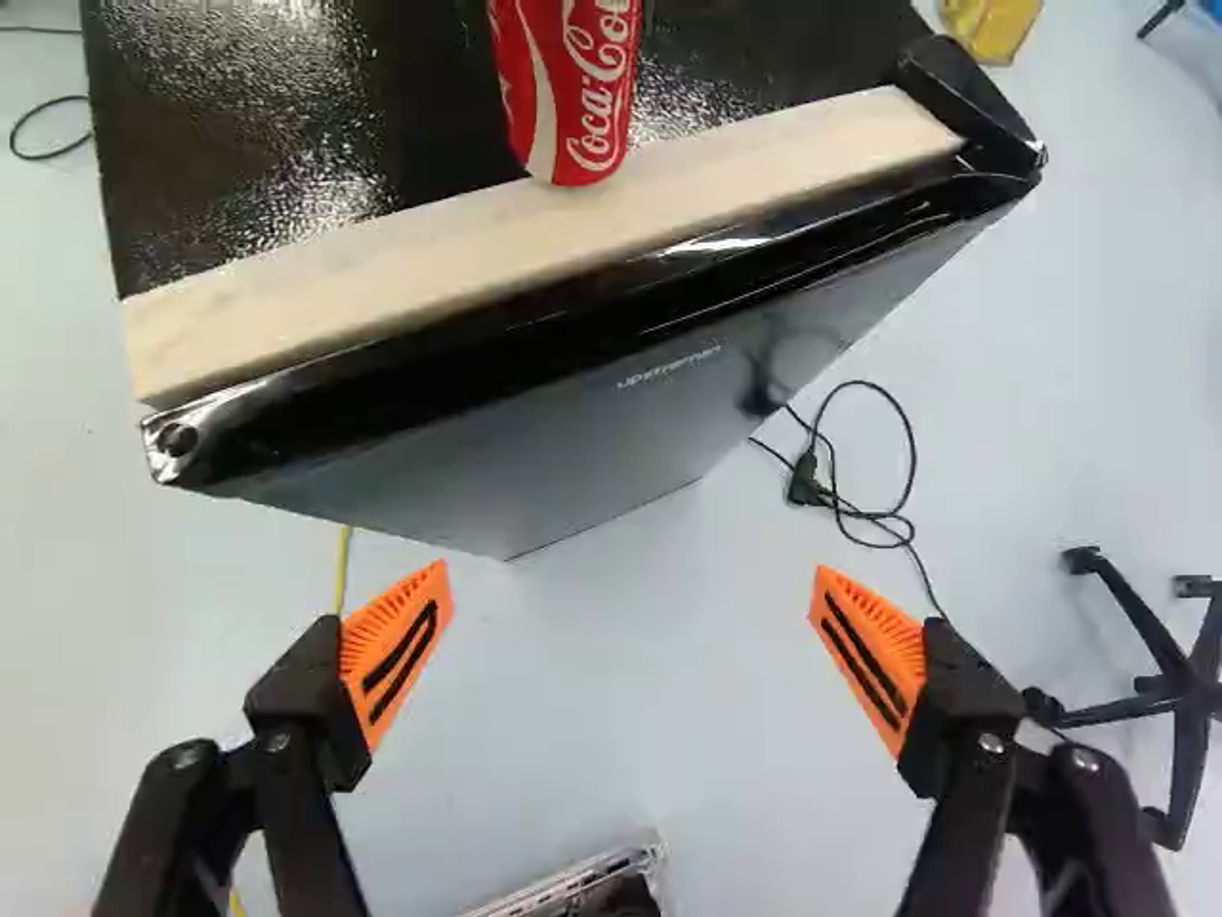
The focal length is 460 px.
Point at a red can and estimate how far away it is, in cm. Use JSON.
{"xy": [568, 86], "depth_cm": 17.1}
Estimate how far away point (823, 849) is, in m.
0.898
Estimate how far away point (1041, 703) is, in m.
0.965
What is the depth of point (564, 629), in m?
0.927
